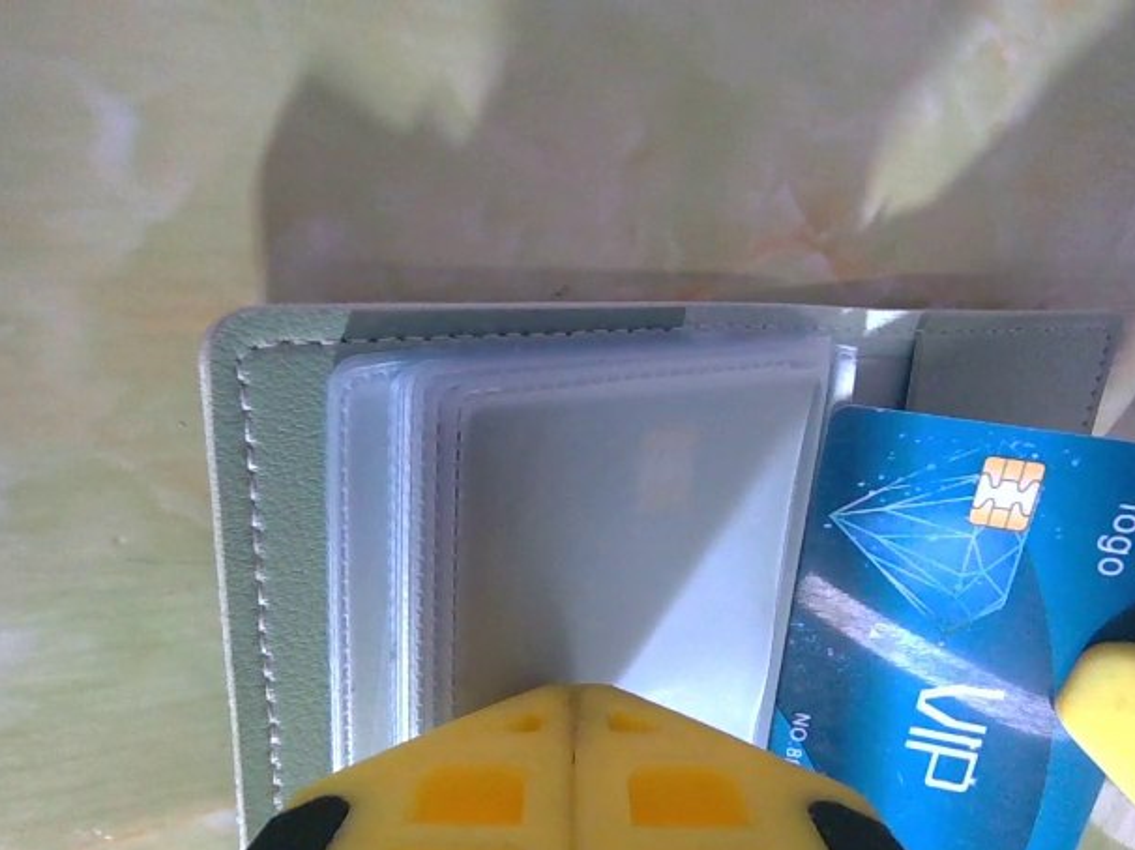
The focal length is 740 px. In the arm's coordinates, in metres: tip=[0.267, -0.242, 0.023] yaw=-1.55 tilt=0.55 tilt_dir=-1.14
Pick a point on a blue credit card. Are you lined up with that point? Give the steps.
Blue credit card: at (974, 551)
Spot straight below the gripper: (574, 678)
Gap right in the picture ≈ 0.055 m
Gap up in the picture ≈ 0.012 m
Picture right, in the arm's axes = (cos(yaw), sin(yaw)) = (cos(-1.55), sin(-1.55)) = (0.021, -1.000)
Picture up, in the arm's axes = (-sin(yaw), cos(yaw)) = (1.000, 0.021)
Move = gap right × picture right + gap up × picture up = 0.055 × (0.021, -1.000) + 0.012 × (1.000, 0.021) = (0.013, -0.055) m
Goal = tip + move = (0.267, -0.242) + (0.013, -0.055) = (0.280, -0.297) m
Length of the move = √(0.013² + (-0.055)²) = 0.057 m
Lined up (within 0.02 m)? 0.057 ≥ 0.02, so no
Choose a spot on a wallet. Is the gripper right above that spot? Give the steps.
Wallet: at (480, 504)
Spot straight below the gripper: (574, 678)
Gap right in the picture ≈ -0.014 m
Gap up in the picture ≈ 0.027 m
Picture right, in the arm's axes = (cos(yaw), sin(yaw)) = (cos(-1.55), sin(-1.55)) = (0.021, -1.000)
Picture up, in the arm's axes = (-sin(yaw), cos(yaw)) = (1.000, 0.021)
Move = gap right × picture right + gap up × picture up = -0.014 × (0.021, -1.000) + 0.027 × (1.000, 0.021) = (0.027, 0.015) m
Goal = tip + move = (0.267, -0.242) + (0.027, 0.015) = (0.294, -0.227) m
Length of the move = √(0.027² + 0.015²) = 0.031 m
Lined up (within 0.02 m)? 0.031 ≥ 0.02, so no
